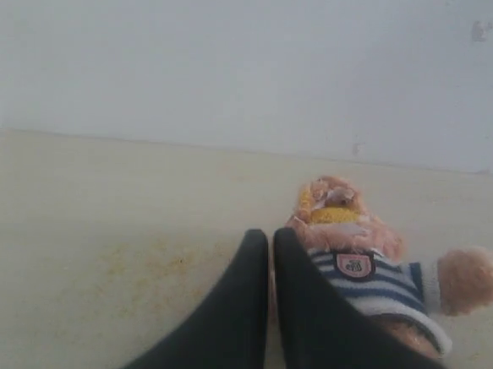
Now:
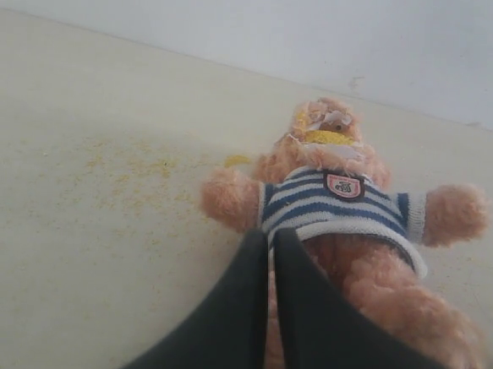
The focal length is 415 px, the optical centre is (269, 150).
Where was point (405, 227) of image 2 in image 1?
[421, 299]
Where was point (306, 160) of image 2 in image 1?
[314, 242]
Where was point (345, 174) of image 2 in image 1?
[354, 252]
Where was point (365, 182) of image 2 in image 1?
[375, 257]
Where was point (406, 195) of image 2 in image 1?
[418, 265]
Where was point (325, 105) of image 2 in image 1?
[326, 183]
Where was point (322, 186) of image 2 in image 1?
[333, 267]
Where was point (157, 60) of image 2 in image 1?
[166, 156]
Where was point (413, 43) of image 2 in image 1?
[404, 106]
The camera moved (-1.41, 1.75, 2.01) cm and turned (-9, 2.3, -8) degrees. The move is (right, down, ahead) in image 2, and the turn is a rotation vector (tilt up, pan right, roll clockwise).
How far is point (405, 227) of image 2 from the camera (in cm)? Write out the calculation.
In image 1: (421, 299)
Lens distortion: small
With the camera's turn undone = (421, 299) rotated by (9, -2.3, 8) degrees = (380, 245)
Disparity in x = 380 - 405 = -25 px
Pixels from centre = 380 - 269 = 111 px
Depth = (focal length * move right - pixels from centre * move ahead) / disparity = (415 * (-1.41) - 111 * 2.01) / (-25) = (-585.15 - 223.11) / (-25) = -808.26 / (-25) = 32.3 cm
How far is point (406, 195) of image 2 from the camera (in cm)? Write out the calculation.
In image 1: (418, 265)
Lens distortion: small
With the camera's turn undone = (418, 265) rotated by (9, -2.3, 8) degrees = (383, 214)
Disparity in x = 383 - 406 = -23 px
Pixels from centre = 383 - 269 = 114 px
Depth = (focal length * move right - pixels from centre * move ahead) / disparity = (415 * (-1.41) - 114 * 2.01) / (-23) = (-585.15 - 229.14) / (-23) = -814.29 / (-23) = 35.4 cm
